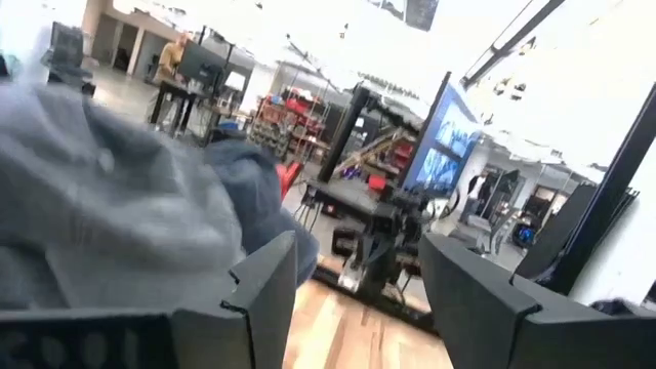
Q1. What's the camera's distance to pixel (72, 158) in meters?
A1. 0.21 m.

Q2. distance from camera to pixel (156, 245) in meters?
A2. 0.20 m.

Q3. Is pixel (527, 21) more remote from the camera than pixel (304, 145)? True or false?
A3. False.

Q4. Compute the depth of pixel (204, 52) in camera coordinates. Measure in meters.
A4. 2.66 m.

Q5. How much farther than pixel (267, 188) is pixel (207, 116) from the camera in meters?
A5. 2.62 m.

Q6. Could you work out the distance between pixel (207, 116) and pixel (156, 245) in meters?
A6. 3.08 m.

